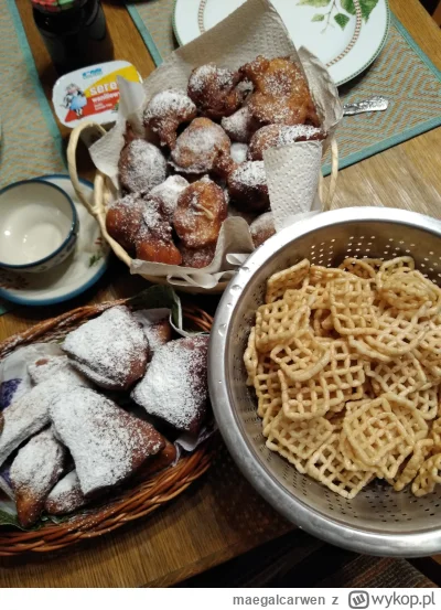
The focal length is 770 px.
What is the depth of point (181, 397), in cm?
64.8
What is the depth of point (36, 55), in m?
0.88
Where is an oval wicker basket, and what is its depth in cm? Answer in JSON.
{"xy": [109, 192], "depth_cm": 77.0}
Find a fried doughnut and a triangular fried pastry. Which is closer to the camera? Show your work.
Fried doughnut: pixel (279, 93), depth ≈ 74.0 cm
Triangular fried pastry: pixel (103, 438), depth ≈ 64.0 cm
Depths: 64.0 < 74.0
Closer to the camera: triangular fried pastry
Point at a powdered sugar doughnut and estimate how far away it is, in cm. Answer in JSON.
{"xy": [280, 138], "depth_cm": 71.7}
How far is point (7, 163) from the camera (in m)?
0.84
